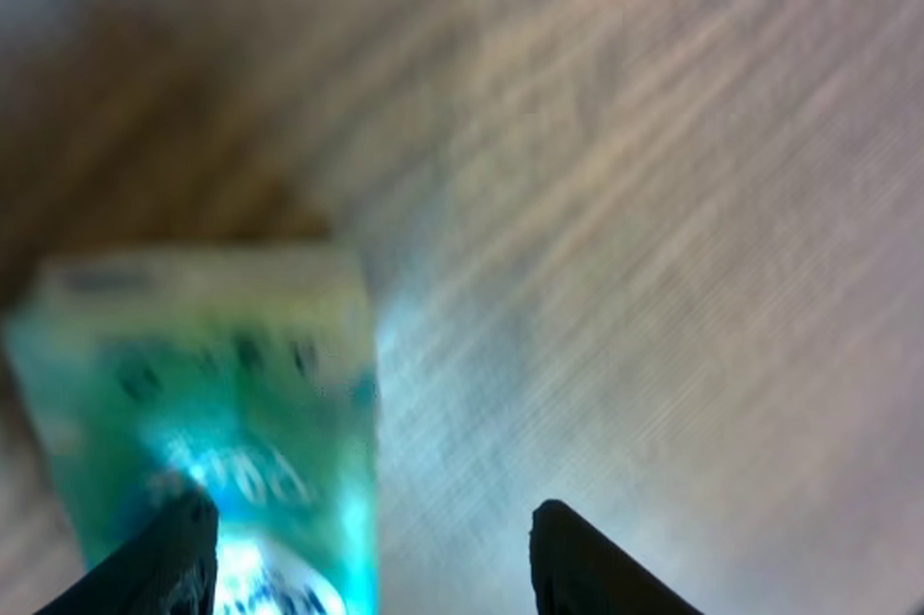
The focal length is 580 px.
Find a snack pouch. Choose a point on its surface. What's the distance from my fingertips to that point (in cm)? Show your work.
Where the fingertips would meet: at (388, 528), depth ≈ 9.5 cm
Snack pouch: at (191, 354), depth ≈ 8.2 cm
Forward = object depth − fingertip depth = 8.2 − 9.5 = -1.3 cm
Right of the fingertips ≈ -2.8 cm
Down from the fingertips ≈ -2.9 cm
Straight-line distance = √(forward² + right² + down²) = √((-1.3)² + (-2.8)² + (-2.9)²) = 4.2 cm
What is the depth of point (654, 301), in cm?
14.6
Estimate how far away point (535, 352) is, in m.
0.138
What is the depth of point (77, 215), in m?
0.091
